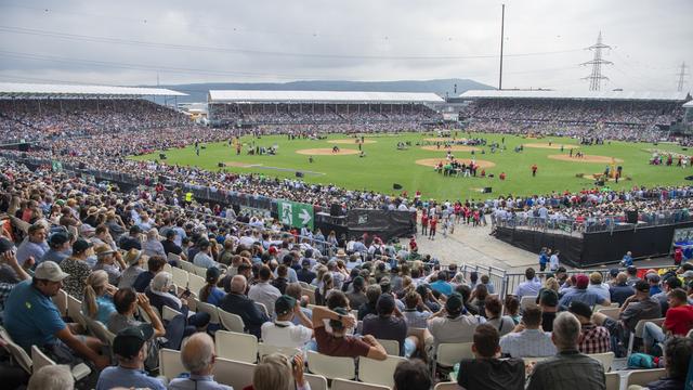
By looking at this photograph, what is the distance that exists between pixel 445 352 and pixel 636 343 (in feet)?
11.7

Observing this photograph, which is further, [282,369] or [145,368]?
[145,368]

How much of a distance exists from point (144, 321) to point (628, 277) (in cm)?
1025

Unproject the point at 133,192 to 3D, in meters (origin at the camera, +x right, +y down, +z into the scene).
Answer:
(-12.47, -0.16, 29.38)

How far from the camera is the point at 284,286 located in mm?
8828

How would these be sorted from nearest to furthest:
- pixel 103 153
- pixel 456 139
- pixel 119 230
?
pixel 119 230 < pixel 103 153 < pixel 456 139

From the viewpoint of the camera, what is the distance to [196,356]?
163 inches

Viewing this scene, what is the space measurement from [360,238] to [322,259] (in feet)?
29.6

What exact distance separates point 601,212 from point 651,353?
2024cm

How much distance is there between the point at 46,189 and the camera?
18781mm

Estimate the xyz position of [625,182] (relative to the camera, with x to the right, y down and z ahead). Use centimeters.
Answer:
(2192, -98, 3941)

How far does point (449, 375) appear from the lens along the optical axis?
5.81 meters

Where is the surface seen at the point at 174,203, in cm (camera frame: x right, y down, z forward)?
(-882, 42, 2577)

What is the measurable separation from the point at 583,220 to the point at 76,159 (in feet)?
122

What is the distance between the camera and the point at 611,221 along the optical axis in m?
21.8

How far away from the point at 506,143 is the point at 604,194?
3735 centimetres

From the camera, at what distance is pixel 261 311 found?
7109 millimetres

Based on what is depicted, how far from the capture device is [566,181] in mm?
39625

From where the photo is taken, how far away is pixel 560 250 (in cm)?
2233

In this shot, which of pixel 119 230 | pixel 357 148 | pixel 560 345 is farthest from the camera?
pixel 357 148

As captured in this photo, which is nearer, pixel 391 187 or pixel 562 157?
pixel 391 187

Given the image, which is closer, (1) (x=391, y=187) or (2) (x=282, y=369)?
(2) (x=282, y=369)

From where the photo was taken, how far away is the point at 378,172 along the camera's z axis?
43.6 metres
